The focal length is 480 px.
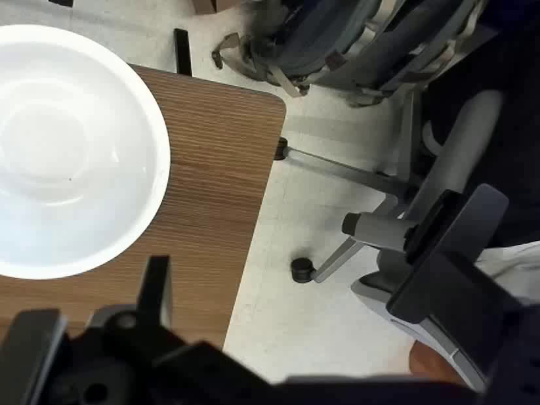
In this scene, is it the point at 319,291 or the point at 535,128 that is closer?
the point at 535,128

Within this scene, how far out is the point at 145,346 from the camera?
10.3cm

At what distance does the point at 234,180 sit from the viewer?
50.1 cm

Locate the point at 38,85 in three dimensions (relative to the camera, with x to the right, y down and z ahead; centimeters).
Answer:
(-19.9, -10.1, 40.0)

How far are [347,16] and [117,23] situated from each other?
0.499 m

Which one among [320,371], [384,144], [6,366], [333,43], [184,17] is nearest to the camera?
[6,366]

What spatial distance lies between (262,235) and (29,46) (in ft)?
3.261

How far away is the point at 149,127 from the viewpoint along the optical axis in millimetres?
386

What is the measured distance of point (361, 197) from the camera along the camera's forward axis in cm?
137.2

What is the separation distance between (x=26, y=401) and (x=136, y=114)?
13.10 inches

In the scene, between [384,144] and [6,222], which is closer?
[6,222]

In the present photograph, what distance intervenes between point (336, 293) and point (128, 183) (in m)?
1.108

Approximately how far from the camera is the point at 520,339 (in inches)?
4.22

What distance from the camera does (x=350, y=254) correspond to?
1.265 meters

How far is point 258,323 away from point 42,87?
1103mm

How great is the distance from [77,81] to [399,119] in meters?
1.089

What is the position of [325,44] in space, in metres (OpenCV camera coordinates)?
(0.100, -0.292, 0.918)

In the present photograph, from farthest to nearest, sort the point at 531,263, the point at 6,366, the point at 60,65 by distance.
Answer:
the point at 531,263 → the point at 60,65 → the point at 6,366

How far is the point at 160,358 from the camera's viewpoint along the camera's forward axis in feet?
0.307

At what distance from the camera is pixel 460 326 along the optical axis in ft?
0.491

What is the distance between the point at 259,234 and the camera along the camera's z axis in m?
1.308

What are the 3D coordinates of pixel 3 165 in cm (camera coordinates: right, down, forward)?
(-24.1, -3.4, 41.5)

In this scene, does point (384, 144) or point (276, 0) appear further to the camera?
point (384, 144)
